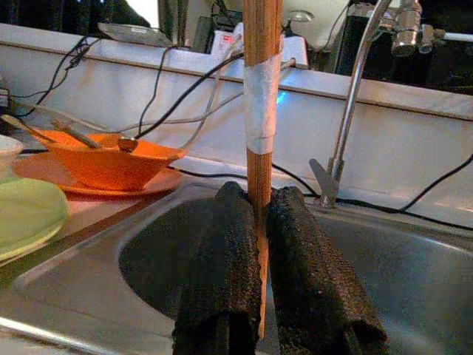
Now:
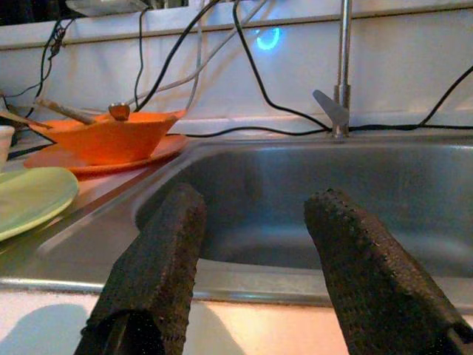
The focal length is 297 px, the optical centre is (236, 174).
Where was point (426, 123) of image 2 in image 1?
[406, 210]
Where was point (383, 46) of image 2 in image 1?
[379, 132]
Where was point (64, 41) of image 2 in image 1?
[85, 55]
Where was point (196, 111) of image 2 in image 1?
[195, 149]
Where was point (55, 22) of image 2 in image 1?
[81, 37]
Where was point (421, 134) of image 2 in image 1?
[400, 220]
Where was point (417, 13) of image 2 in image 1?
[413, 112]
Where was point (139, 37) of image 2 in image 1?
[158, 69]
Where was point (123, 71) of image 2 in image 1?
[134, 96]
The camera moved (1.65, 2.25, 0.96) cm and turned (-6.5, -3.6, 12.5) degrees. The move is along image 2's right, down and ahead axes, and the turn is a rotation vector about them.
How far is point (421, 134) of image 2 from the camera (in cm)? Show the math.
Match in image 1: (400, 220)
Lens distortion: small
With the camera's turn undone = (400, 220) rotated by (6.5, 3.6, -12.5) degrees = (427, 148)
Disparity in y = 148 - 134 = 14 px
Pixels from centre = 148 - 174 = -26 px
Depth = (focal length · move down - pixels from centre · move ahead) / disparity = (297 · 2.25 - (-26) · 0.96) / 14 = (668.25 - (-24.96)) / 14 = 693.21 / 14 = 49.5 cm
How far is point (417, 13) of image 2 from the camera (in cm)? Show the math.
Match in image 1: (413, 112)
Lens distortion: small
With the camera's turn undone = (413, 112) rotated by (6.5, 3.6, -12.5) degrees = (424, 30)
Disparity in y = 30 - 13 = 17 px
Pixels from centre = 30 - 174 = -144 px
Depth = (focal length · move down - pixels from centre · move ahead) / disparity = (297 · 2.25 - (-144) · 0.96) / 17 = (668.25 - (-138.24)) / 17 = 806.49 / 17 = 47.4 cm
